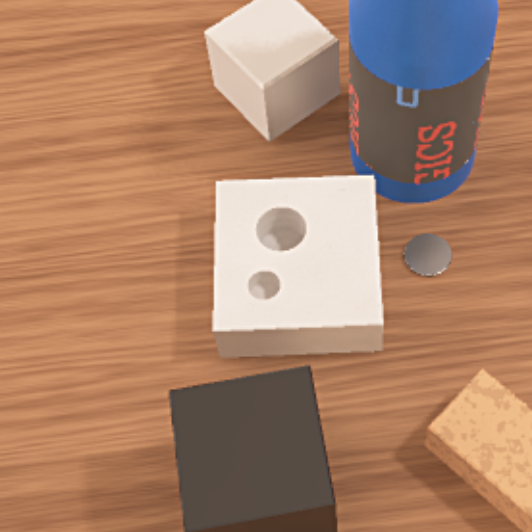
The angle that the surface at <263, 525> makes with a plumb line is 1 deg.
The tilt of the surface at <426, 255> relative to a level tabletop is 0 deg.
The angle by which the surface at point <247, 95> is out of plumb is 0 deg.
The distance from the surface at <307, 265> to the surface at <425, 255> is 5 cm.
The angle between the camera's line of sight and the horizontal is 62 deg.
